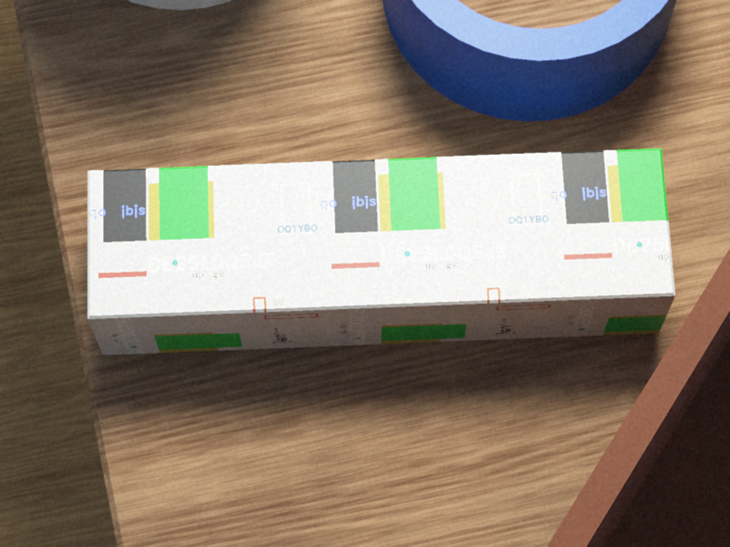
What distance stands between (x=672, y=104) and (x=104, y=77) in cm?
18.6

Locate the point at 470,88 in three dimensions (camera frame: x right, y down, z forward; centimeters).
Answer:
(3.4, -5.9, 67.4)

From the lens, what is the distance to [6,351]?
1.455 metres

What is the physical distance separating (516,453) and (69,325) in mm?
847

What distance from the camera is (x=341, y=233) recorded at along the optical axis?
63.4 centimetres

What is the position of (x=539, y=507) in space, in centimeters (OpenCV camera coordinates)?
(5.3, 7.2, 64.7)

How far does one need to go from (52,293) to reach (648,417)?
3.528ft

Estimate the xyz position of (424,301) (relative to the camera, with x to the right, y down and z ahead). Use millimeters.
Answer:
(18, 8, 627)

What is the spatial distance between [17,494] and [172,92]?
2.557ft

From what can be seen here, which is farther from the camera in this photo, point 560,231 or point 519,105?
point 519,105

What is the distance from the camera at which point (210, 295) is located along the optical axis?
0.628 m

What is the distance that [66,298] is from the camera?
57.77 inches

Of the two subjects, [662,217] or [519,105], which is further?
[519,105]

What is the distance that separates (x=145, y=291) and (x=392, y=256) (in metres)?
0.074

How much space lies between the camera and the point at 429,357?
0.663 meters

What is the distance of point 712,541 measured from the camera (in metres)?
0.641

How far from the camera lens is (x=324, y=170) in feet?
2.102

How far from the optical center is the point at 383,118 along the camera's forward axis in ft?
2.259

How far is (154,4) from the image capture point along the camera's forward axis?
2.292ft

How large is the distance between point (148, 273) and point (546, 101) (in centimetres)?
14.1

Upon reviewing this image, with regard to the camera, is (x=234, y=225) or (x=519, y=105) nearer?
(x=234, y=225)
